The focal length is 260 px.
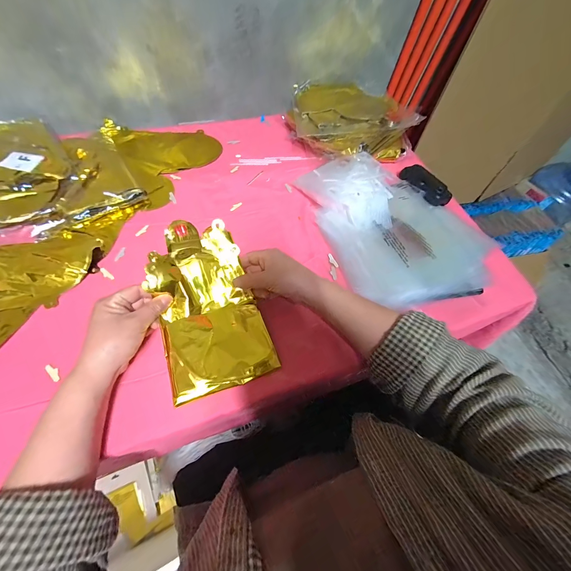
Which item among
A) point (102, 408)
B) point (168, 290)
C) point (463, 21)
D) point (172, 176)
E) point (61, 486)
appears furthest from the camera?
point (463, 21)

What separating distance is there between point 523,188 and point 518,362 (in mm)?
717

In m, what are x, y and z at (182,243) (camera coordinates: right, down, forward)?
(-0.135, -0.055, 0.340)

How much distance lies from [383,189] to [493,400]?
0.365 metres

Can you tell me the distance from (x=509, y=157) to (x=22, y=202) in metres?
1.196

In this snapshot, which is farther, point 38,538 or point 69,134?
point 69,134

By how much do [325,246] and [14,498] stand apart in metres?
0.437

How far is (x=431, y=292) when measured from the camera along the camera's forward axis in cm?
38.3

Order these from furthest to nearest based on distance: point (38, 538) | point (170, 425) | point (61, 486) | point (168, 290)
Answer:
1. point (170, 425)
2. point (168, 290)
3. point (61, 486)
4. point (38, 538)

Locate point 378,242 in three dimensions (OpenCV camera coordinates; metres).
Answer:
(0.152, -0.070, 0.425)

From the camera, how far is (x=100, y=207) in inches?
17.40

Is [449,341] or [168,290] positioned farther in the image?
[168,290]

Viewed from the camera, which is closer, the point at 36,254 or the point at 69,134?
the point at 36,254

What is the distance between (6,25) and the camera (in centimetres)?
38.1

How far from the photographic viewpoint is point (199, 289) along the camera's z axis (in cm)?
35.0

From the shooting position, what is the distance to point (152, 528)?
776 mm

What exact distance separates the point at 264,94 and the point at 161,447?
705mm

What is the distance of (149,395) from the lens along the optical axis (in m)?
0.394

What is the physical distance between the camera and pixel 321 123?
20.49 inches

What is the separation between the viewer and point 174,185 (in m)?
0.491

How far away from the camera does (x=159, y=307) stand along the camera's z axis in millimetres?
321

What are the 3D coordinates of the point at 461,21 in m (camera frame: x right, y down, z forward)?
(0.391, -0.589, 0.578)

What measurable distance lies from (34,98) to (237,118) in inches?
14.39
